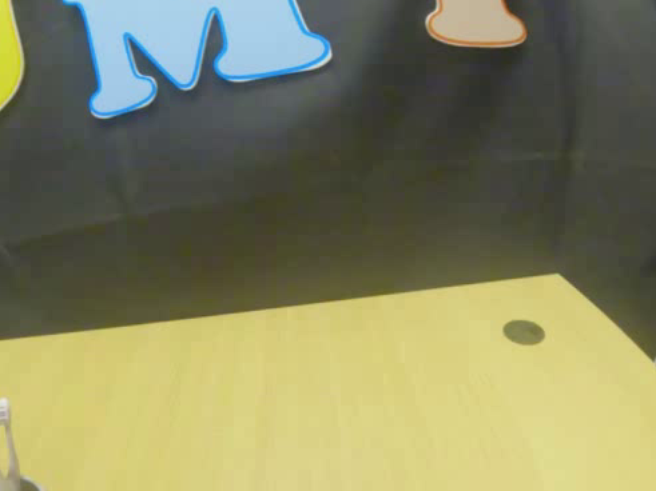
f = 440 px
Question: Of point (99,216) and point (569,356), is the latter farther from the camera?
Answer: nope

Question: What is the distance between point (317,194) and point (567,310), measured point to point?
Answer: approximately 39.6 cm

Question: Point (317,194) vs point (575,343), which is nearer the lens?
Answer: point (575,343)

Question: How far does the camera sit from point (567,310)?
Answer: approximately 53.8 cm

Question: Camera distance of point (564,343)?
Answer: approximately 46.3 cm

